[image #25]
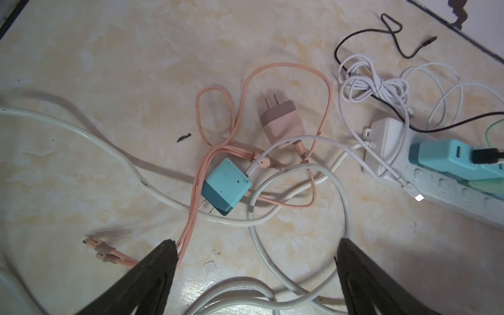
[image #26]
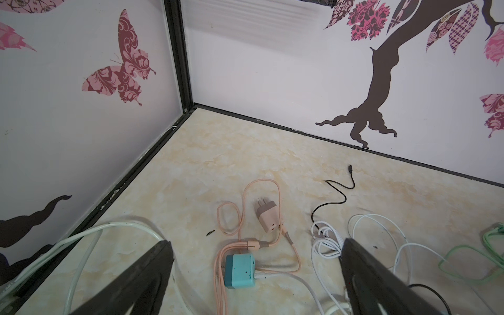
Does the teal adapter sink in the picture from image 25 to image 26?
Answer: yes
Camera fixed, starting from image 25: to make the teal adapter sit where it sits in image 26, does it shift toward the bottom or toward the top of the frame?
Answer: toward the bottom
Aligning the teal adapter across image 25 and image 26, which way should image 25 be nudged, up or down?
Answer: down
